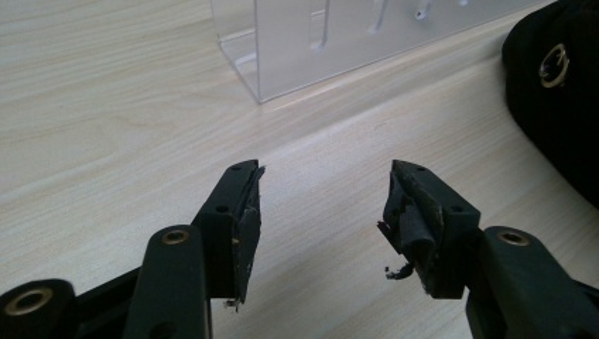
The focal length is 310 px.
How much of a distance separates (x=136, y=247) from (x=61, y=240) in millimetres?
34

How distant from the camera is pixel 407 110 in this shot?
0.20 m

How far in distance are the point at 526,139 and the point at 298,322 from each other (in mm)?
179

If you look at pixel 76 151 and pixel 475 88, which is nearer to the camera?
pixel 76 151

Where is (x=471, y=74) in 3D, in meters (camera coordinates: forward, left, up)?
(0.223, -0.125, 0.070)

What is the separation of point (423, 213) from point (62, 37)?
0.849 ft

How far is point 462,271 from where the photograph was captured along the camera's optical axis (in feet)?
0.25

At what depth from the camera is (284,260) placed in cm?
14.2

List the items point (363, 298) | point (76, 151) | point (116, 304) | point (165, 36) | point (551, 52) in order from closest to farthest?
1. point (116, 304)
2. point (363, 298)
3. point (76, 151)
4. point (551, 52)
5. point (165, 36)

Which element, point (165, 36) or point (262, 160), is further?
point (165, 36)

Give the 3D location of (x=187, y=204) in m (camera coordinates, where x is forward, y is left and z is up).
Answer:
(0.153, 0.056, -0.017)

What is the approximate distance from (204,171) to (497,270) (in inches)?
5.44

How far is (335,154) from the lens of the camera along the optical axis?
17.6 centimetres

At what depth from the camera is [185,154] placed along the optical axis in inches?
6.64

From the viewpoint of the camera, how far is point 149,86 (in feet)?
0.63

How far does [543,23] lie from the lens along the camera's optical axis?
0.682 feet

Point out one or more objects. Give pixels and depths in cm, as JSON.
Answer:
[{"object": "brass eyelet", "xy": [555, 60], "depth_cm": 18.6}]

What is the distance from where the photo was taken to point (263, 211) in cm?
15.4
